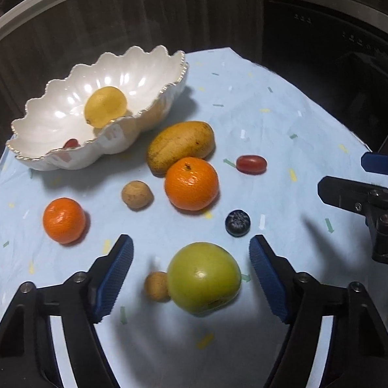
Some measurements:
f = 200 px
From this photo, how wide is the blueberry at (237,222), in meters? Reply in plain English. The physical width of the blueberry at (237,222) comes out to 0.021 m.
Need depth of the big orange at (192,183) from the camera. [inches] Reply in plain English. Relative to the camera, the big orange at (192,183) sits at a depth of 6.2 in.
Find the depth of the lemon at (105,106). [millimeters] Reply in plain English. From where the picture was taken, the lemon at (105,106) is about 220 mm away.
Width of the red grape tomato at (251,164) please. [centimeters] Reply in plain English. The true width of the red grape tomato at (251,164) is 2.0 cm.
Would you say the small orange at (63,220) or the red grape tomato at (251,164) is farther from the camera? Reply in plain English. Seen from the camera, of the small orange at (63,220) and the red grape tomato at (251,164) the further one is the red grape tomato.
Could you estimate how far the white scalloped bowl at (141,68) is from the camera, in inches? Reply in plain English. The white scalloped bowl at (141,68) is at a depth of 12.2 in.
